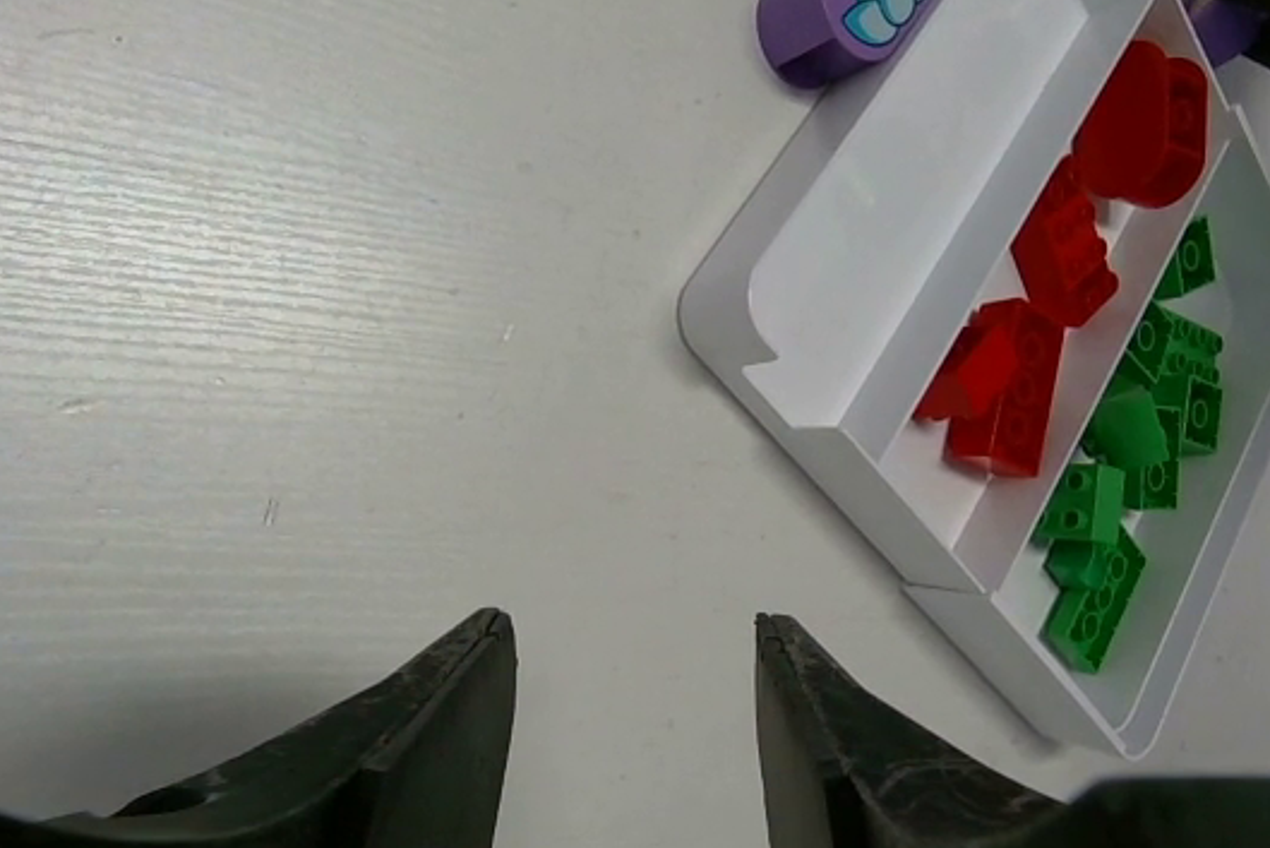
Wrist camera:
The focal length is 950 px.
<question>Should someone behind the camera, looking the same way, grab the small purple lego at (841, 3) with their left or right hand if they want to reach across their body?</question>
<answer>Left</answer>
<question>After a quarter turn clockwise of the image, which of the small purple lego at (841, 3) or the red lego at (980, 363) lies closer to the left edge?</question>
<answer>The red lego</answer>
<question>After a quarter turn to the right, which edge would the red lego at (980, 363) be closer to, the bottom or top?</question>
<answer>Bottom</answer>
